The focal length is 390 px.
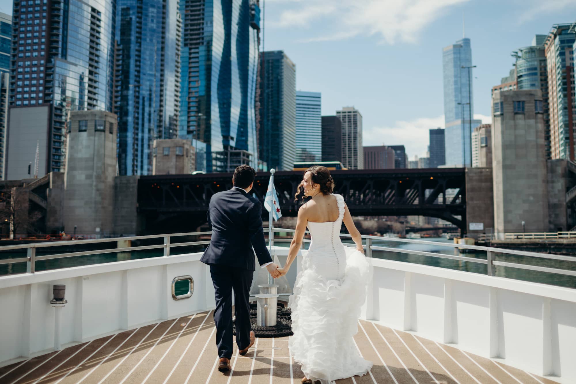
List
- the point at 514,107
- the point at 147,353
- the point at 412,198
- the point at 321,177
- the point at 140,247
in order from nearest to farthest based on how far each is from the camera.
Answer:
the point at 321,177 → the point at 147,353 → the point at 140,247 → the point at 514,107 → the point at 412,198

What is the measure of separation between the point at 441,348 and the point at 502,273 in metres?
25.7

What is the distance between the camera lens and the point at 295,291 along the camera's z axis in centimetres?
411

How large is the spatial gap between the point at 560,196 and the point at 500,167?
6.53 metres

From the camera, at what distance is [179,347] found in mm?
4867

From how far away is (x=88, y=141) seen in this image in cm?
5169

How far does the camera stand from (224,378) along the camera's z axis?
3.83 metres

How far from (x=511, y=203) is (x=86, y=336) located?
149 ft

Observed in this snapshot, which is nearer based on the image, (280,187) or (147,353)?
(147,353)

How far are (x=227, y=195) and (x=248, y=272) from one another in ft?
2.77

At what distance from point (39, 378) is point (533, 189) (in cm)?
4753

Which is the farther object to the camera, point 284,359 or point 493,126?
point 493,126

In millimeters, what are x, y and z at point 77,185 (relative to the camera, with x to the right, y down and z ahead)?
(-27529, -866, 51406)

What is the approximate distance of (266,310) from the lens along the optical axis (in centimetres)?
574

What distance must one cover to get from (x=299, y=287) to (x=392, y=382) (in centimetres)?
124

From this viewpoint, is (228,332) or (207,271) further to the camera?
(207,271)

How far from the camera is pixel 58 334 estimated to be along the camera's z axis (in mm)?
4777

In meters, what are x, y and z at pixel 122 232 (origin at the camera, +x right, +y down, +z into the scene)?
(-22.25, 5.45, 52.81)

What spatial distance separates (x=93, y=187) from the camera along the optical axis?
169 feet

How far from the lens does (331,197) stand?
393 centimetres

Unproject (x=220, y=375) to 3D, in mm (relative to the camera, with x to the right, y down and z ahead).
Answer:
(-669, 1822, 3914)

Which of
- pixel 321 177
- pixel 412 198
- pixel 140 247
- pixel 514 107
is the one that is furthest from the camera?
pixel 412 198

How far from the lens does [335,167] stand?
6806cm
